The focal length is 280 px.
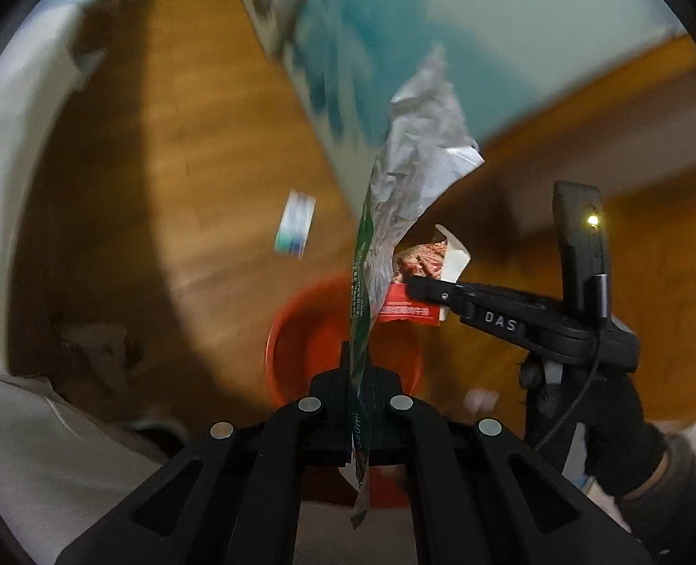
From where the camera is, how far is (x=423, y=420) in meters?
0.07

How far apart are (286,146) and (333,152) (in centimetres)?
14.9

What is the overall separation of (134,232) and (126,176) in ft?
0.57

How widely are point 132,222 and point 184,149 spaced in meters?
0.25

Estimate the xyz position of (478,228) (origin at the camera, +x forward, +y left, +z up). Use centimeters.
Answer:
(99.6, -50.6, 21.1)

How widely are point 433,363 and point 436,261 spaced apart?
2.397 ft

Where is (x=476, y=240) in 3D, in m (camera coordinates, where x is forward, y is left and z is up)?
(1.026, -0.510, 0.169)

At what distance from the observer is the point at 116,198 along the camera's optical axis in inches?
20.56

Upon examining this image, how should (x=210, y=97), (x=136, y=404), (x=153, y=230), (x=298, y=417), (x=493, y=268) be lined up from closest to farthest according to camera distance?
1. (x=298, y=417)
2. (x=136, y=404)
3. (x=153, y=230)
4. (x=210, y=97)
5. (x=493, y=268)

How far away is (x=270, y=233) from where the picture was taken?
2.307ft

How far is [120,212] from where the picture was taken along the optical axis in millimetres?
526

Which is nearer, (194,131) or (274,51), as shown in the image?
(194,131)

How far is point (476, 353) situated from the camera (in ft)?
3.19

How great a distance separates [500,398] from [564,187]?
3.755 ft

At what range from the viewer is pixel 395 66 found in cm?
42.1

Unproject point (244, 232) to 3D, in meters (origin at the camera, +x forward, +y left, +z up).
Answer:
(0.672, 0.264, 0.128)

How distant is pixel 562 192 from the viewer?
5.26 inches

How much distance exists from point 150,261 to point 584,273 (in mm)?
755

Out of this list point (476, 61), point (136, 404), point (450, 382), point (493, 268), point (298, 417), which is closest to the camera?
point (298, 417)

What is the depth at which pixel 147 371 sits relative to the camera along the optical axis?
1.667 feet

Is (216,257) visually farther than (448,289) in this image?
Yes

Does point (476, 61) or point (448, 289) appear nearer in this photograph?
point (448, 289)

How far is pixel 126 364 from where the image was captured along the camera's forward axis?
1.593 ft
